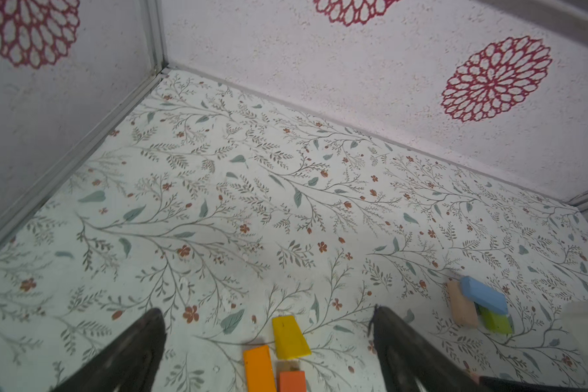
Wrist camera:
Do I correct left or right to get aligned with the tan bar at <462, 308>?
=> Right.
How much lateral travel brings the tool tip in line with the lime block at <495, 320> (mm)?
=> Right: 346 mm.
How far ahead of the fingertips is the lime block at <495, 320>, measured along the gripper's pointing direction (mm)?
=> Approximately 154 mm.
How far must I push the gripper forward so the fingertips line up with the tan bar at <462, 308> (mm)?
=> Approximately 161 mm.
